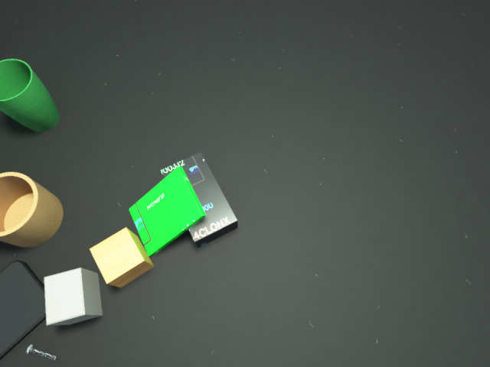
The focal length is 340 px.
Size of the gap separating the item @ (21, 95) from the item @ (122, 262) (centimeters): 19.0 centimetres
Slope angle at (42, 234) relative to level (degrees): 89 degrees
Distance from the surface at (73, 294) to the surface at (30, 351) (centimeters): 8.6 centimetres
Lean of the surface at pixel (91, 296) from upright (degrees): 0 degrees
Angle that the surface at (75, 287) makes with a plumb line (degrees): 90 degrees
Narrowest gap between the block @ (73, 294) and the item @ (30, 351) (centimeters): 3.0 centimetres
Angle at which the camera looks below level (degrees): 68 degrees
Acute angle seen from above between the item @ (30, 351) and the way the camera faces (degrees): 73 degrees
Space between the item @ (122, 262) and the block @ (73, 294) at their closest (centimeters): 1.4 centimetres
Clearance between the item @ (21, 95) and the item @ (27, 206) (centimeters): 7.8 centimetres
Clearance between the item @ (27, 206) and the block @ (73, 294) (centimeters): 5.6 centimetres
